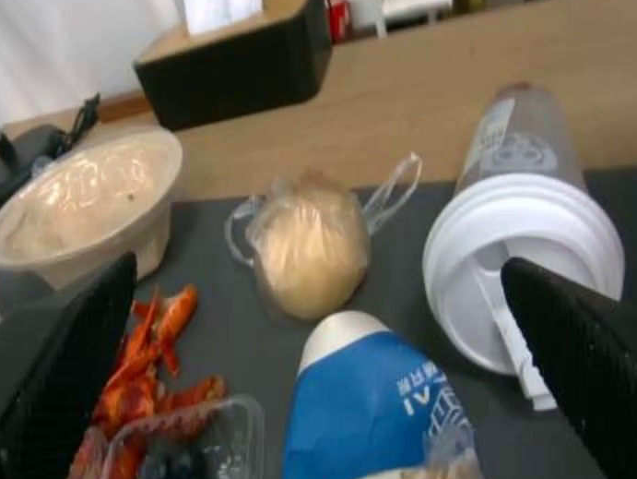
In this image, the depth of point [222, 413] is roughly 27.1 centimetres.
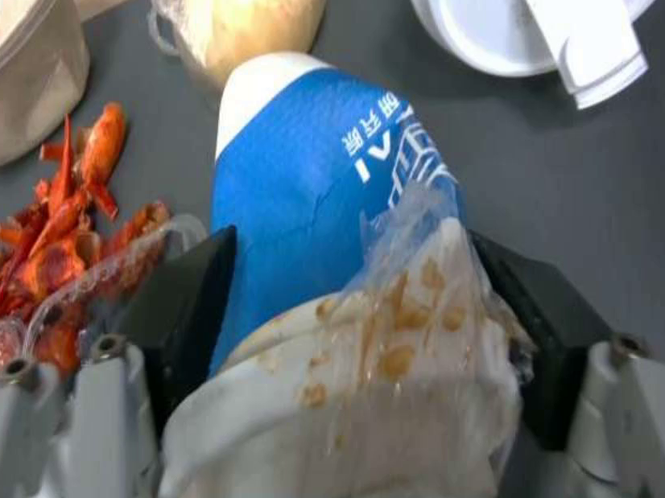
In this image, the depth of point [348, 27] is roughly 20.7 centimetres.
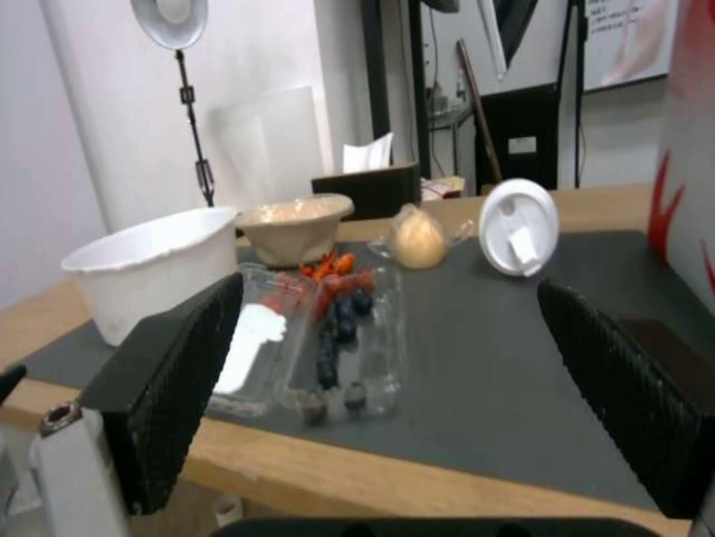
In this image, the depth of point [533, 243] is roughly 41.9 centimetres.
